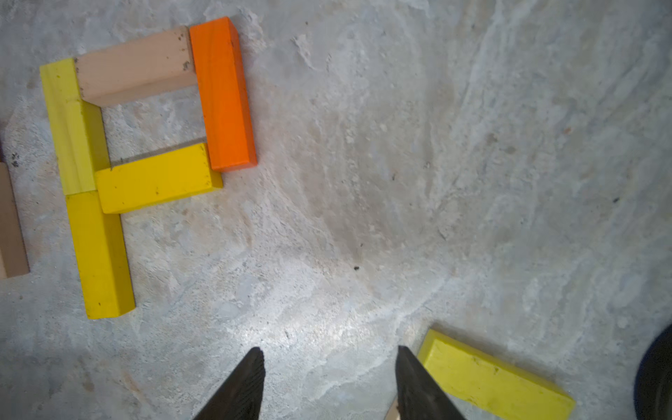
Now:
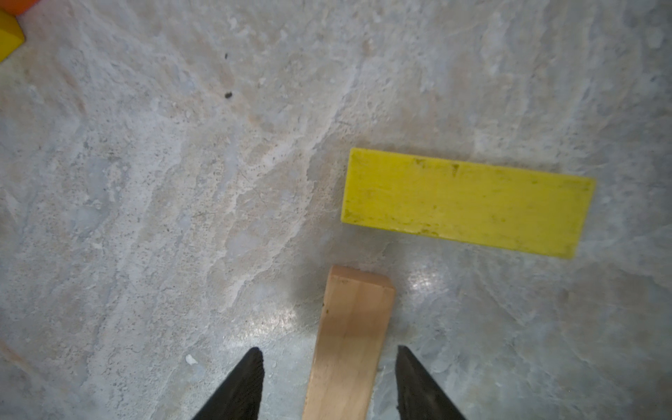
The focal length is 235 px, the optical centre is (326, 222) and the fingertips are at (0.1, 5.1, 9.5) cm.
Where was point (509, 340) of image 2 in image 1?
out of view
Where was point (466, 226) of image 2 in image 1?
[495, 405]
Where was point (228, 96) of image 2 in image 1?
[355, 268]
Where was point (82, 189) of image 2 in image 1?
[231, 291]
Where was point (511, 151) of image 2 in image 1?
[529, 357]
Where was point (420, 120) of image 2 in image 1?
[477, 322]
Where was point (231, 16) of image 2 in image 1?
[371, 224]
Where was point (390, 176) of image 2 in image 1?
[455, 362]
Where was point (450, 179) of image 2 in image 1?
[491, 375]
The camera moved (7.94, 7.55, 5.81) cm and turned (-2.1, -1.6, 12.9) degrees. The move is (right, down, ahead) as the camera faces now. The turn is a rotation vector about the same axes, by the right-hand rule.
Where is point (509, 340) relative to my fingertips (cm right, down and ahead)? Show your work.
Same point in image 1: out of view, so can't triangulate
Depth by eye ~ 11.4 cm
Right of the camera ~ 8.9 cm
Down from the camera ~ 5.3 cm
Offset = (right, down, depth) - fingertips = (8.9, 5.3, 11.4) - (0.1, 5.1, 9.5) = (8.8, 0.2, 1.9) cm
Between the fingers? no
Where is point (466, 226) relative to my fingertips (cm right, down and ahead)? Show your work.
Same point in image 1: (495, 405)
Lens distortion: small, but non-square pixels can throw off triangulation
Depth by eye ~ 9.5 cm
Right of the camera = (x - centre x) * depth / focal length = (466 - 326) * 9.5 / 235 = 5.7 cm
Down from the camera = (y - centre y) * depth / focal length = (226 - 222) * 9.5 / 235 = 0.2 cm
Offset = (right, down, depth) - fingertips = (5.7, 0.2, 9.5) - (0.1, 5.1, 9.5) = (5.6, -4.9, 0.0) cm
Between the fingers? no
